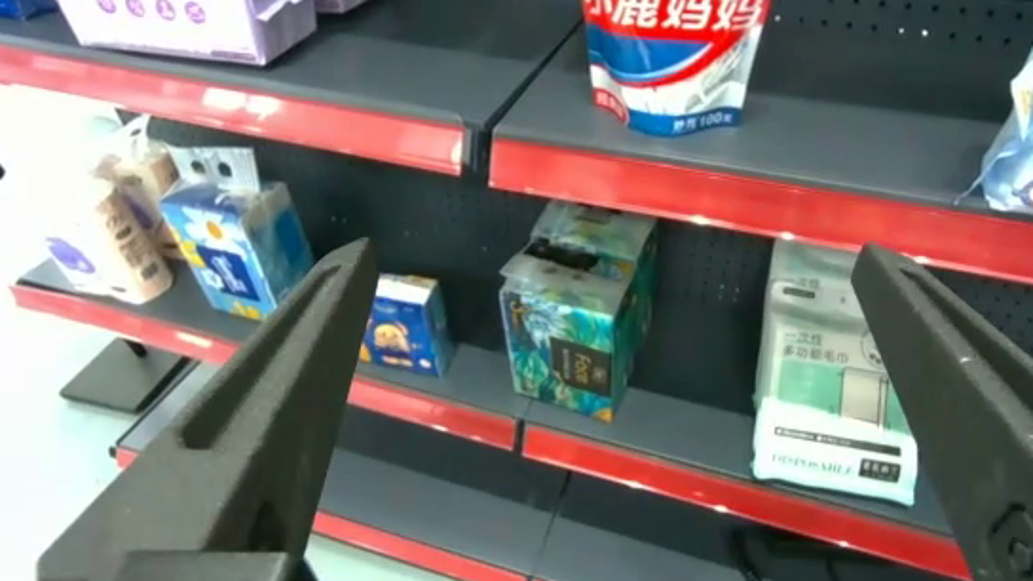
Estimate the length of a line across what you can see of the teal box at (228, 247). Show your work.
Actual size ≈ 14.5 cm
Endpoints: (190, 265), (296, 215)
Size in pixels = √((296 - 190)² + (265 - 215)²) = 117 px
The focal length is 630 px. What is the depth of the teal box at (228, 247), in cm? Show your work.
Distance from the camera = focal length · actual size / size in pixels = 630 · 14.5 / 117 = 78.1 cm
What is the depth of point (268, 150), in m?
0.91
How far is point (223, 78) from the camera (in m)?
0.54
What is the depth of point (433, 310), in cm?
73.0
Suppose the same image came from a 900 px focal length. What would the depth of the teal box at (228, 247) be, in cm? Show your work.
Distance from the camera = focal length · actual size / size in pixels = 900 · 14.5 / 117 = 111.5 cm
